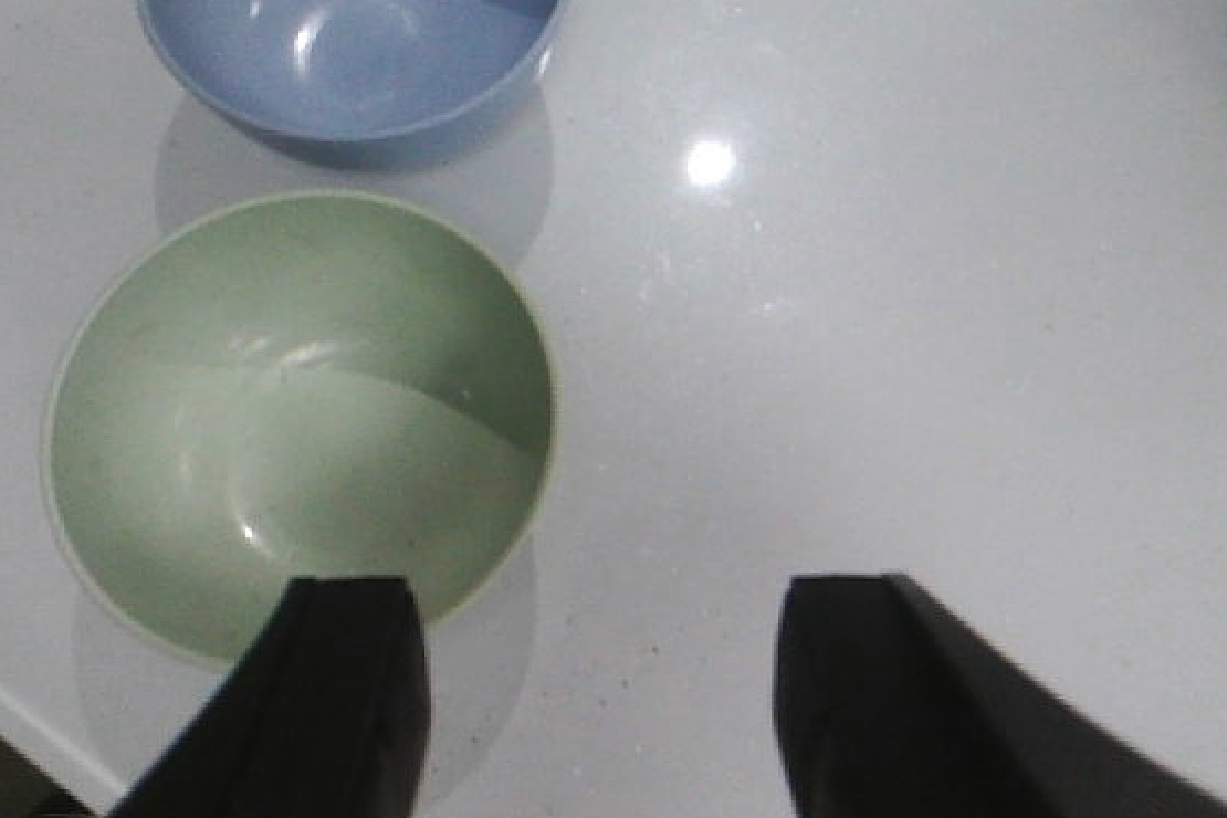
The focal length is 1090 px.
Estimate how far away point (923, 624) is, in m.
0.10
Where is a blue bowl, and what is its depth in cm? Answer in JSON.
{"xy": [357, 9], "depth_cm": 40.3}
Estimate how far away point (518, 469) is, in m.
0.31
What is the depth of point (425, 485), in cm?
32.8
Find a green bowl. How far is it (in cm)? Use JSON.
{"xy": [308, 392], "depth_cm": 34.3}
